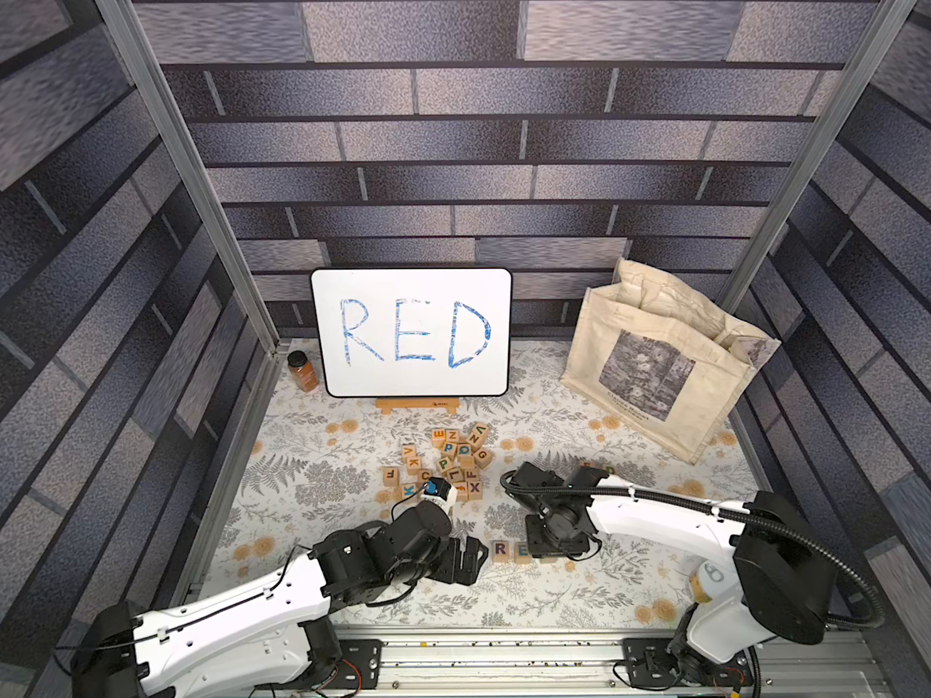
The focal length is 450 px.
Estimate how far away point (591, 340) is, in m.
1.003
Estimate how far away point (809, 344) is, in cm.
89.7
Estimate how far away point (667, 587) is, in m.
0.838
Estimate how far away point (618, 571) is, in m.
0.857
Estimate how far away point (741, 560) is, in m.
0.438
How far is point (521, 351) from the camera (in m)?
1.216
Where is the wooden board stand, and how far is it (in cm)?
(452, 405), 105.8 cm
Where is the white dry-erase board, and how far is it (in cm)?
(386, 332), 98.4 cm
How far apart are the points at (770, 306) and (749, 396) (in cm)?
21.8
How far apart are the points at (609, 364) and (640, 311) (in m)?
0.145
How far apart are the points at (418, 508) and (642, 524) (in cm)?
27.5
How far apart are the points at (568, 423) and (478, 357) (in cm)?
27.1
